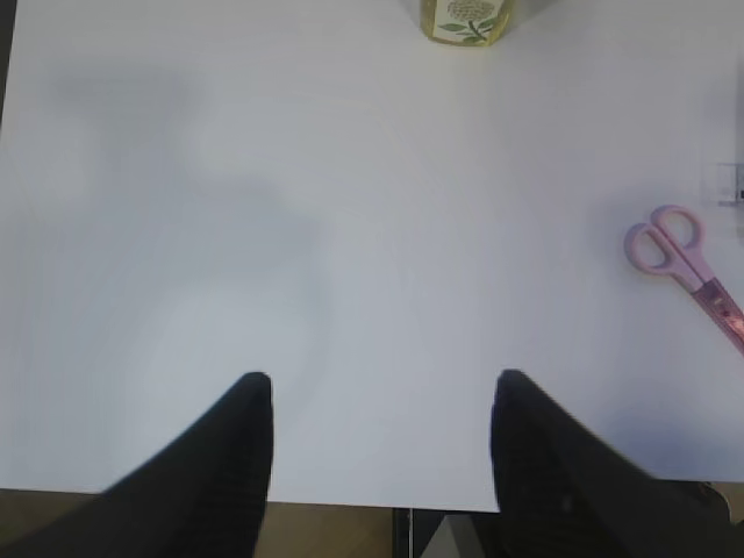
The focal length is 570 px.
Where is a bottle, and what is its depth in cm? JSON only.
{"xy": [453, 22], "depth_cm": 37.2}
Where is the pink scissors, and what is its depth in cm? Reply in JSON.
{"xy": [682, 262], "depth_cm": 38.2}
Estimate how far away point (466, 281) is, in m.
0.39
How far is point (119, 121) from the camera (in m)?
0.41
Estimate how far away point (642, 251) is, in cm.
38.7
